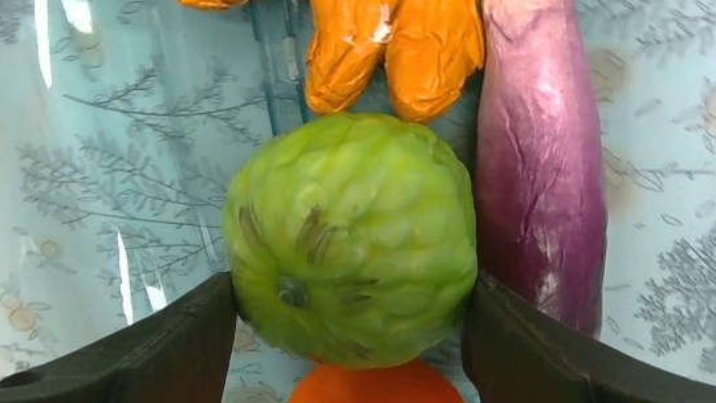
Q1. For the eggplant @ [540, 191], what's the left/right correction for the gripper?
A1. Right 5.4 cm.

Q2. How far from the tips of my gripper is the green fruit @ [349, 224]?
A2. 3.7 cm.

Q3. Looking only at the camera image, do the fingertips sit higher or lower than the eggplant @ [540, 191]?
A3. Lower.

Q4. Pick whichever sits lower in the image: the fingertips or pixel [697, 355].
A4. Pixel [697, 355].

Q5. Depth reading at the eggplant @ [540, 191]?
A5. 14.8 cm.

